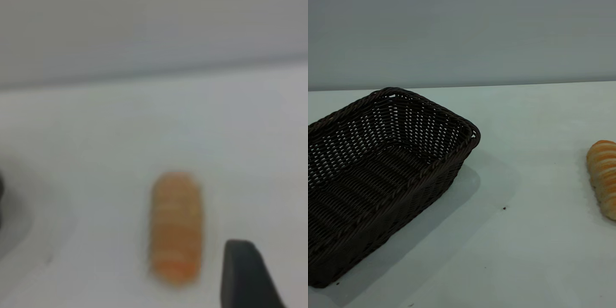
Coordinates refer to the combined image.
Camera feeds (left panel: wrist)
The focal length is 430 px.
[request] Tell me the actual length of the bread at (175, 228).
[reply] Approx. 137 millimetres
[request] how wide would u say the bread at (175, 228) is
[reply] Approx. 60 millimetres
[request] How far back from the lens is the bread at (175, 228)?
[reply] Approx. 479 millimetres
